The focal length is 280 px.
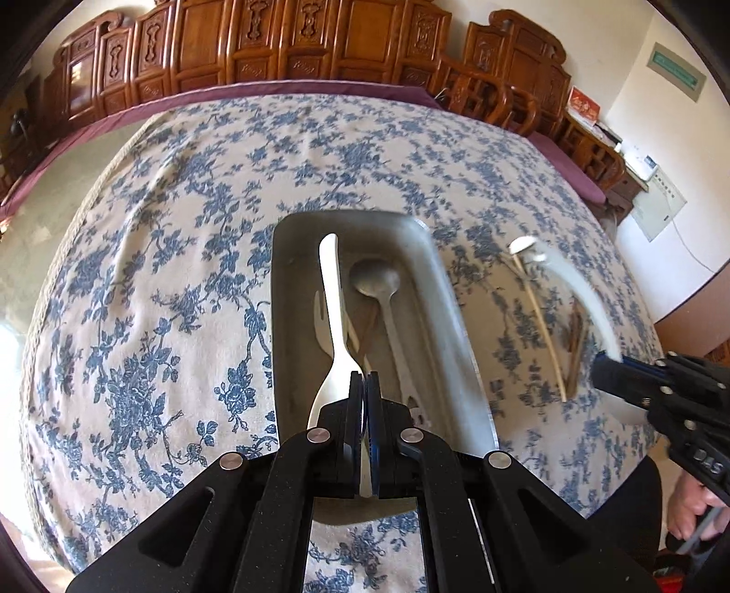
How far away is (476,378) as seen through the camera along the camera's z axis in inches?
6.38

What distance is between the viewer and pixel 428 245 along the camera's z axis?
0.217 metres

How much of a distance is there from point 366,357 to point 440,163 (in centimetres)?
33.8

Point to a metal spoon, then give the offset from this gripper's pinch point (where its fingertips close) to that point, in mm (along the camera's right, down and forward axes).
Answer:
(381, 285), offset (15, -56, 113)

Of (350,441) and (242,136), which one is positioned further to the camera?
(242,136)

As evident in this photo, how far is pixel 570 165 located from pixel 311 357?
1381mm

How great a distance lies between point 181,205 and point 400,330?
27.9 cm

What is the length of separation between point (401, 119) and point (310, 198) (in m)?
0.333

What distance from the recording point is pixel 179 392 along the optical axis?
170mm

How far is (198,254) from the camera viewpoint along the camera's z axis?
9.02 inches

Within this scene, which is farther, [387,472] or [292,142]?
[292,142]

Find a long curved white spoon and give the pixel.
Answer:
[574, 283]

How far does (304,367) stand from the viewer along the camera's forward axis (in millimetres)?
199

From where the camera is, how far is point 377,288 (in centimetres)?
24.1

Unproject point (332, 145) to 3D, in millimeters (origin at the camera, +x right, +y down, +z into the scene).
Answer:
(-46, -241, 358)

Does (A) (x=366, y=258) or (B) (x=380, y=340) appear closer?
(B) (x=380, y=340)

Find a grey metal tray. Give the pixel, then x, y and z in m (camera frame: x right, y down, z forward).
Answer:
[450, 314], at (0.060, 0.003, 0.192)

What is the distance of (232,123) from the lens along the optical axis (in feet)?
1.195

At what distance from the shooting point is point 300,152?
1.103ft

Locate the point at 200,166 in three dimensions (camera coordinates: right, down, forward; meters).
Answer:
(-0.223, -0.195, 0.296)
